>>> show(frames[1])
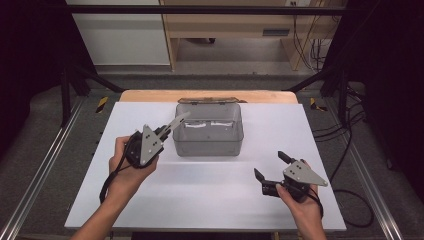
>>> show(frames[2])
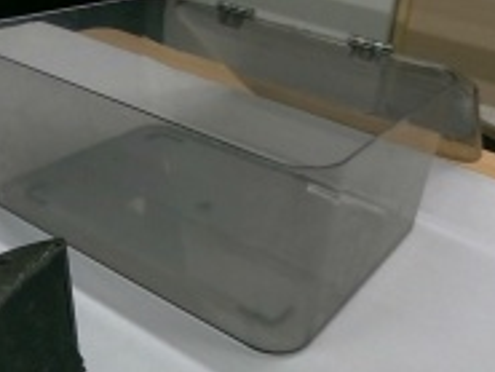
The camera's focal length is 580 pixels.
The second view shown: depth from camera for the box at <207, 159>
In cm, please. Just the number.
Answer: 23.3
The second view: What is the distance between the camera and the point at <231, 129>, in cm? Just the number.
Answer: 45.5
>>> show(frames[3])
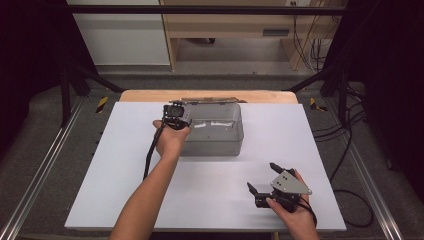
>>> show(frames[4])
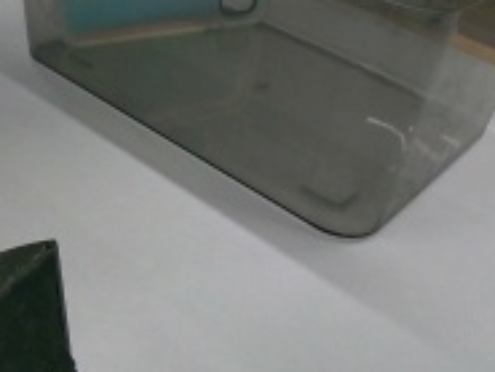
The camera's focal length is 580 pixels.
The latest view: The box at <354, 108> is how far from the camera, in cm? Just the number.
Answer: 20.9
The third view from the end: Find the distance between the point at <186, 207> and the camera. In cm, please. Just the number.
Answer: 25.2
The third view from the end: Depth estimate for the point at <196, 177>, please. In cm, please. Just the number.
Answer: 24.1
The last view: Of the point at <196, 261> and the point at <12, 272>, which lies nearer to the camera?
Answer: point at <12, 272>
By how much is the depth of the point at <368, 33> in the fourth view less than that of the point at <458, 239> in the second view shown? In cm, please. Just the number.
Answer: 15.9
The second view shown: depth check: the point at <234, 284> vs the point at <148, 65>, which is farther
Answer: point at <148, 65>
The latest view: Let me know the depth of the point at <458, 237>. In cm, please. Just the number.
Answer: 25.2
